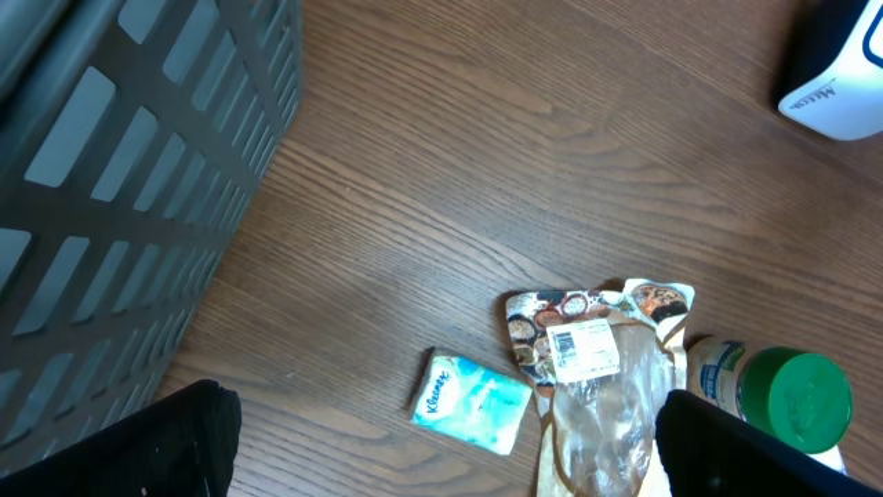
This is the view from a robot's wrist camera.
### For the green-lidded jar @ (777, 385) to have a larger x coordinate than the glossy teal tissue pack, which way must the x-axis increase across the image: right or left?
right

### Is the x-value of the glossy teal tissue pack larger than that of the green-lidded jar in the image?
no

